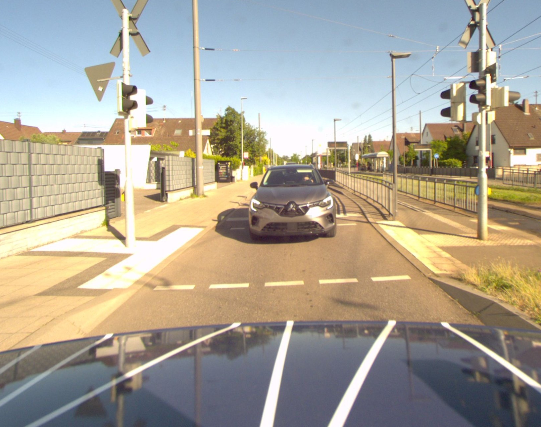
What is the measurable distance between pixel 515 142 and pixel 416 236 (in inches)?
1653

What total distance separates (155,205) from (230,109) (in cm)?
3166

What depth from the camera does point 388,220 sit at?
8.41 meters

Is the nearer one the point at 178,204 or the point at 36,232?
the point at 36,232

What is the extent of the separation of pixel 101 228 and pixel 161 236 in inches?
63.0

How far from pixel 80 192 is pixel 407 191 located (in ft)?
43.2

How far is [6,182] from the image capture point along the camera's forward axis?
5.23 meters

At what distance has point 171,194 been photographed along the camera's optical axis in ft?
41.1

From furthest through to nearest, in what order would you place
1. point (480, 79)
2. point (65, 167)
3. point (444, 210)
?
1. point (444, 210)
2. point (65, 167)
3. point (480, 79)

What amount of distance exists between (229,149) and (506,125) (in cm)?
3830

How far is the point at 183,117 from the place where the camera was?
5492cm

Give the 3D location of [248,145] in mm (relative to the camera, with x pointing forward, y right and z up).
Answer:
(41017, -2933, 9471)

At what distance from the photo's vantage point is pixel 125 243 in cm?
586

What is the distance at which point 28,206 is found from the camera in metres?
5.71

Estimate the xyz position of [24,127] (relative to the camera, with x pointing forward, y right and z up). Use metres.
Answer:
(53.86, -42.48, 15.25)

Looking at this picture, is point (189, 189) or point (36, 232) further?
point (189, 189)

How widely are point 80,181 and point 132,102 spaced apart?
8.25 feet

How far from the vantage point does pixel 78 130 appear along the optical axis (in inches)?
3123

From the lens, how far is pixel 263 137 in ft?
136

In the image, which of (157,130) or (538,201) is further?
(157,130)

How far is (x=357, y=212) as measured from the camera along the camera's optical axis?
10.1 m

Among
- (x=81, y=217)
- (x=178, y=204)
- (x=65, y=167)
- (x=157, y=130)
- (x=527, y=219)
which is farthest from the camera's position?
(x=157, y=130)

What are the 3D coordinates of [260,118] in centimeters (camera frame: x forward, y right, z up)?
(5145, -170, 1674)
